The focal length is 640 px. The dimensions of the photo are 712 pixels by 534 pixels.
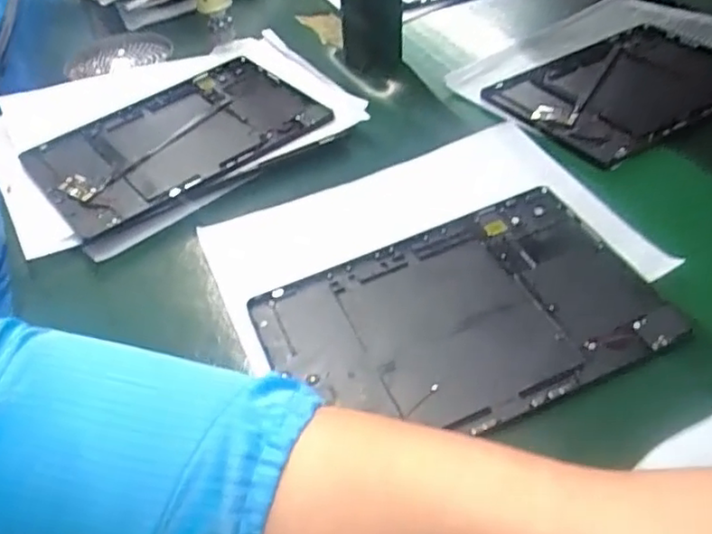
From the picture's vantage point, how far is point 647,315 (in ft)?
1.284

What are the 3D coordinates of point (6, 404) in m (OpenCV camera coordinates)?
(-0.156, 0.062, 0.285)

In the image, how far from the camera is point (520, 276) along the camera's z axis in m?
0.428

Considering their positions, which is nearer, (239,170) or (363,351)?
(363,351)

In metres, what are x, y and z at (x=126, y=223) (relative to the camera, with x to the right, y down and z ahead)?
(-0.174, -0.033, 0.483)

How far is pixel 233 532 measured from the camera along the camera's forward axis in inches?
10.36

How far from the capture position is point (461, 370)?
1.258 feet

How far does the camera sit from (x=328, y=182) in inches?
20.42

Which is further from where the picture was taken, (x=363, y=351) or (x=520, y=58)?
(x=520, y=58)

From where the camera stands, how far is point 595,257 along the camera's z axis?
1.417ft

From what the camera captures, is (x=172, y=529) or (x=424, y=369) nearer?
(x=172, y=529)

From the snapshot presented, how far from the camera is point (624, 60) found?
0.658 meters

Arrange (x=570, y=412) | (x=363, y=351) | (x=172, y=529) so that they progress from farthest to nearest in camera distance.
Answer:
(x=363, y=351), (x=570, y=412), (x=172, y=529)

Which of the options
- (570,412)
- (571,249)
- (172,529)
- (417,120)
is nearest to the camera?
(172,529)

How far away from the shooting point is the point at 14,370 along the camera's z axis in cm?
29.9

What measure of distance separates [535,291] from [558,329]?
34mm

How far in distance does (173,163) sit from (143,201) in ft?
0.159

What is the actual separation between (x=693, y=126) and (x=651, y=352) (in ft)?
0.925

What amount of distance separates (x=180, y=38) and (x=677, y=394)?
609 mm

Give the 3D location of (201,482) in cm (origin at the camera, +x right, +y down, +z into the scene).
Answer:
(-6.4, 9.0, 26.7)

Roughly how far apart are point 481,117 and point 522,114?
54mm

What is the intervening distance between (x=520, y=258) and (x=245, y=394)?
226mm

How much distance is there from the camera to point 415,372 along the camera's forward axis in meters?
0.385
